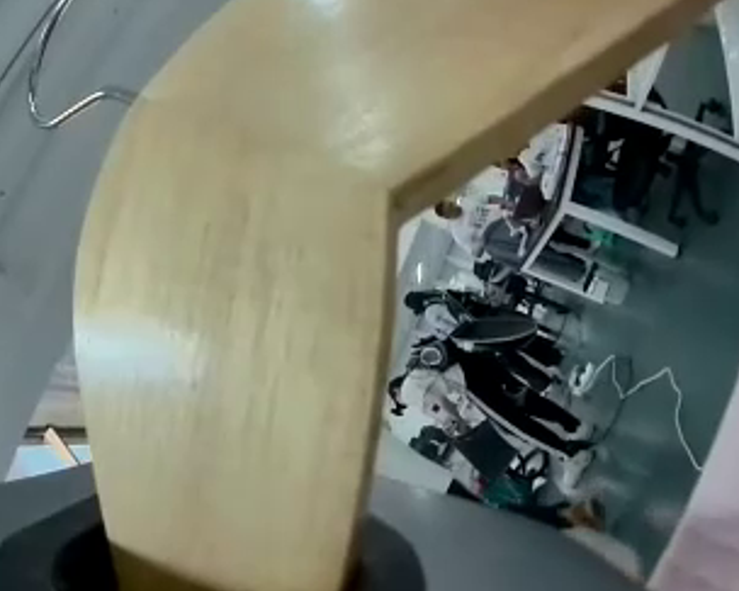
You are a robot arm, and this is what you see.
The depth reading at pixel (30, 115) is 88.5cm.
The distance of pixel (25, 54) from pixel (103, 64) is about 36.0cm.
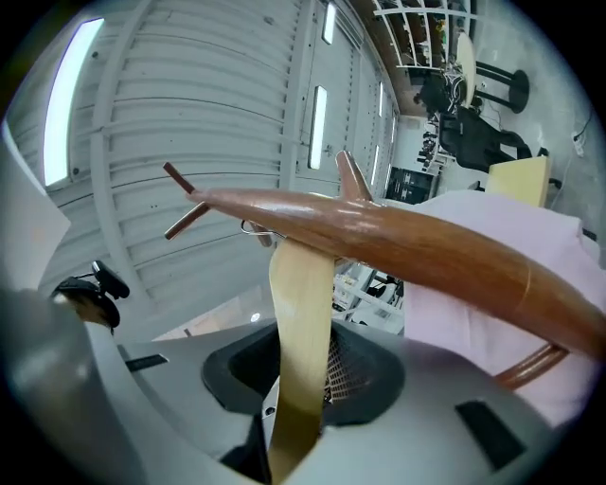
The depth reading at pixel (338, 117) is 235.4cm.
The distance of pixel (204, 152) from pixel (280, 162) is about 100.8cm.
